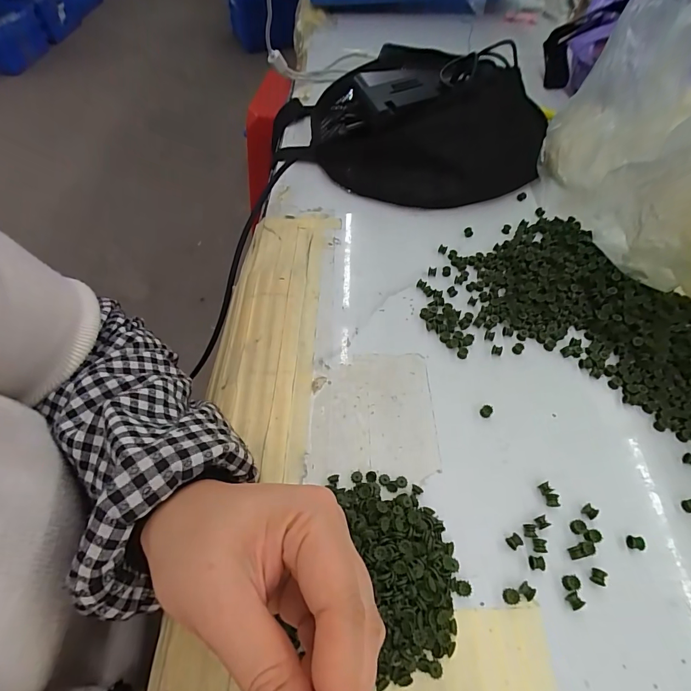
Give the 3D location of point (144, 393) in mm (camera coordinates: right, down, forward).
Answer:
(-116, 28, 227)

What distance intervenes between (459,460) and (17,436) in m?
0.24

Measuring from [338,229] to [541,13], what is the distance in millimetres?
647

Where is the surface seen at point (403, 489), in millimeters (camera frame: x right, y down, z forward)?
(37, 90, 247)

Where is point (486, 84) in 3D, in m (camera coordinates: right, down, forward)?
(0.138, -0.255, 0.386)

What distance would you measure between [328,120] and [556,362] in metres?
0.37

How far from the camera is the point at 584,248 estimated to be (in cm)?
35.2

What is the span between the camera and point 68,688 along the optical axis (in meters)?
0.23

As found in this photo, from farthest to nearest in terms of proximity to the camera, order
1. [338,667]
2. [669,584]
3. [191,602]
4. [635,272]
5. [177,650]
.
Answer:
[635,272] > [669,584] > [177,650] > [191,602] > [338,667]

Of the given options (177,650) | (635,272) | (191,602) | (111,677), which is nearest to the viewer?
(191,602)

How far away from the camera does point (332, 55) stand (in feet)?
1.82

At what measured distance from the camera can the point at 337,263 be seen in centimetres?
35.5

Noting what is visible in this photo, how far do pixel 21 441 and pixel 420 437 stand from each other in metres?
0.22

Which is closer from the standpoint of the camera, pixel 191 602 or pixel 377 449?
pixel 191 602

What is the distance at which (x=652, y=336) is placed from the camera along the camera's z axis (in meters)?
0.31

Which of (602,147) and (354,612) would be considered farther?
(602,147)

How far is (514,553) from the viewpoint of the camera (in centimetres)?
22.8

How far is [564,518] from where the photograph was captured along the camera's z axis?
0.783 ft

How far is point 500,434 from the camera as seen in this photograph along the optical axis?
0.885ft

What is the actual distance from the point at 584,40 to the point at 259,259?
1.597 feet

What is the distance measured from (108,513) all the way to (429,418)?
0.19 metres

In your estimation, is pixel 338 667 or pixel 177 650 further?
pixel 177 650

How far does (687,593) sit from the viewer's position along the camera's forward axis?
22.0 cm
